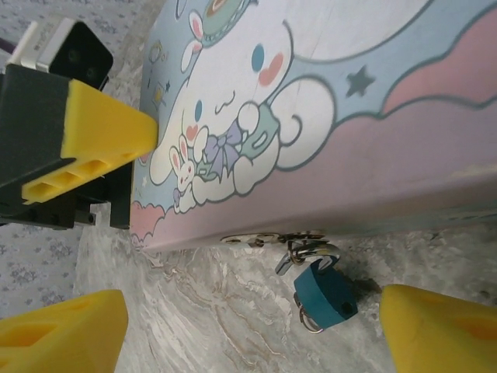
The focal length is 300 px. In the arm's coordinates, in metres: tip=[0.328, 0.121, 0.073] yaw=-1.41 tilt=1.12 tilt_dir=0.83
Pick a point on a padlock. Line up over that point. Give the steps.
Padlock: pixel (326, 294)
Where the gripper would land: (339, 298)
Gap right in the picture ≈ -0.004 m
Gap up in the picture ≈ 0.002 m
Picture right, in the arm's axes = (cos(yaw), sin(yaw)) = (cos(-1.41), sin(-1.41)) = (0.160, -0.987)
Picture up, in the arm's axes = (-sin(yaw), cos(yaw)) = (0.987, 0.160)
Move = gap right · picture right + gap up · picture up = -0.004 · (0.160, -0.987) + 0.002 · (0.987, 0.160) = (0.001, 0.004) m
New position = tip + move = (0.328, 0.121) + (0.001, 0.004) = (0.329, 0.125) m
Distance to move = √(0.001² + 0.004²) = 0.004 m
Lined up already (within 0.02 m)? 0.004 < 0.02, so yes
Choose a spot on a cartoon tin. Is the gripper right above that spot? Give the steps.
Cartoon tin: pixel (349, 116)
Where the gripper would land: (339, 298)
Gap right in the picture ≈ 0.052 m
Gap up in the picture ≈ 0.032 m
Picture right, in the arm's axes = (cos(yaw), sin(yaw)) = (cos(-1.41), sin(-1.41)) = (0.160, -0.987)
Picture up, in the arm's axes = (-sin(yaw), cos(yaw)) = (0.987, 0.160)
Move = gap right · picture right + gap up · picture up = 0.052 · (0.160, -0.987) + 0.032 · (0.987, 0.160) = (0.040, -0.046) m
New position = tip + move = (0.328, 0.121) + (0.040, -0.046) = (0.368, 0.075) m
Distance to move = √(0.040² + (-0.046)²) = 0.061 m
Lined up (within 0.02 m)? 0.061 ≥ 0.02, so no
